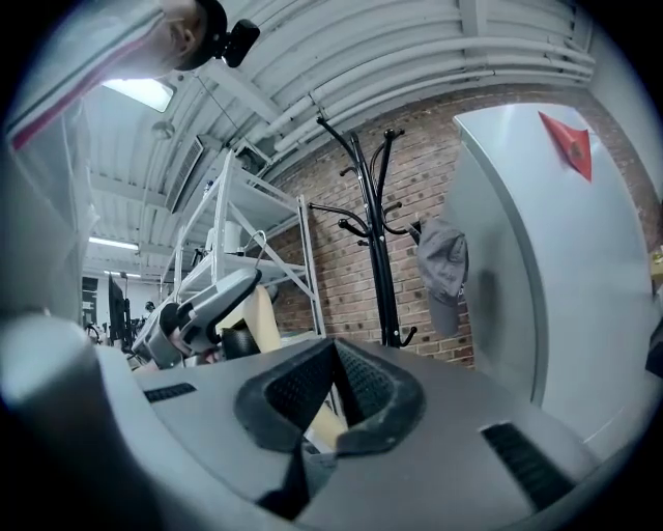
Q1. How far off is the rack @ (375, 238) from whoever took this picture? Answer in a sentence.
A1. The estimated depth of the rack @ (375, 238) from the camera is 408 mm.

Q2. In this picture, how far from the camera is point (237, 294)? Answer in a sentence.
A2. Relative to the camera, point (237, 294) sits at a depth of 148 mm.

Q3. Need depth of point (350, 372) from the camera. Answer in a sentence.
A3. The depth of point (350, 372) is 86 mm.

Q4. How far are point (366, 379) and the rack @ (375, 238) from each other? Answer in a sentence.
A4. Measured in 3D, the distance from point (366, 379) to the rack @ (375, 238) is 372 mm.

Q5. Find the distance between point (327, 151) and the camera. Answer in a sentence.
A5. The camera is separated from point (327, 151) by 1193 mm.

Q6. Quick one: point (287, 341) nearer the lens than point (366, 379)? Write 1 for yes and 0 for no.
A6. 0

